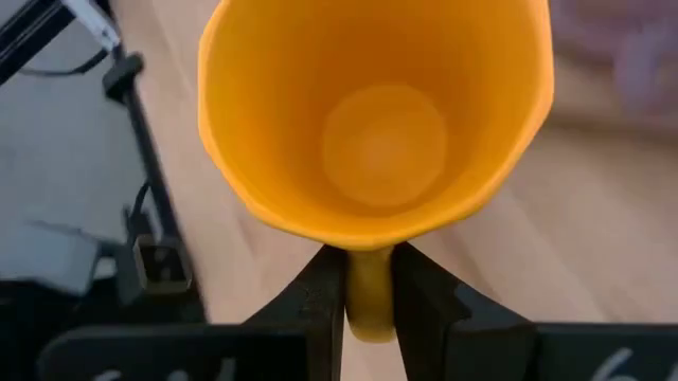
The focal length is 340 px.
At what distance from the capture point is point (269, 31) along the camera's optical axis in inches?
4.29

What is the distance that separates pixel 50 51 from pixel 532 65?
2.079ft

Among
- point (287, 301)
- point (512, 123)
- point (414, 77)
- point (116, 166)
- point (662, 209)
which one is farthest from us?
point (116, 166)

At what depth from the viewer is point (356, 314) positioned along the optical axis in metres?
0.101

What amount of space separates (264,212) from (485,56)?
0.078m

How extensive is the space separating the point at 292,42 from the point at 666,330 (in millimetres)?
114

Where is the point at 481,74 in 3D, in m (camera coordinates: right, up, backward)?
(0.045, 0.036, -0.105)

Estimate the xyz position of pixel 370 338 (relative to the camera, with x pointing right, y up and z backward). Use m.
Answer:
(0.010, -0.044, -0.104)

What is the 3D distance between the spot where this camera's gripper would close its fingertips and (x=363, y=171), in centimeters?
4.0

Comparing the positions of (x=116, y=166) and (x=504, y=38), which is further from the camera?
(x=116, y=166)

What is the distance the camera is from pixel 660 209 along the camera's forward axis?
0.616 ft

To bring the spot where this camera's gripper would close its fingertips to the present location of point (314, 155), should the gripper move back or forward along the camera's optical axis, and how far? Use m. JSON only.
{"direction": "forward", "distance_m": 0.029}

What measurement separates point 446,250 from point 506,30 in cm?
16.0

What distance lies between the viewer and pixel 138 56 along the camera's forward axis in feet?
1.313

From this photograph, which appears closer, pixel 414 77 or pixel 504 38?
pixel 504 38

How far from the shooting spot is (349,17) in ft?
0.369

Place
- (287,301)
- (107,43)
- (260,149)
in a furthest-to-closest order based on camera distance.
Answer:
(107,43) > (260,149) > (287,301)

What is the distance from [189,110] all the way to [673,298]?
15.53 inches

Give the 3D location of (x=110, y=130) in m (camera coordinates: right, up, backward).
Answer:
(-0.264, 0.072, -0.395)

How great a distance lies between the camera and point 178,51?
37.9 centimetres

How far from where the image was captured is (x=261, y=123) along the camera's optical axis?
115mm

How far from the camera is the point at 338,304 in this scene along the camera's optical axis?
2.99 inches

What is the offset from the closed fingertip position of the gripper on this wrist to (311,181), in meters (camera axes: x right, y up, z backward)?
(-0.020, 0.023, -0.021)

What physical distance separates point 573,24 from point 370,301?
21.3 centimetres

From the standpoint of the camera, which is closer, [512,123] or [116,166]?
[512,123]

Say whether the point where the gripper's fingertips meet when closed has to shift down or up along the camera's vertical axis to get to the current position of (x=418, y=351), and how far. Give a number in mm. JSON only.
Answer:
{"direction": "down", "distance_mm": 18}

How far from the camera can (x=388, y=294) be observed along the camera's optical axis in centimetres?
9.7
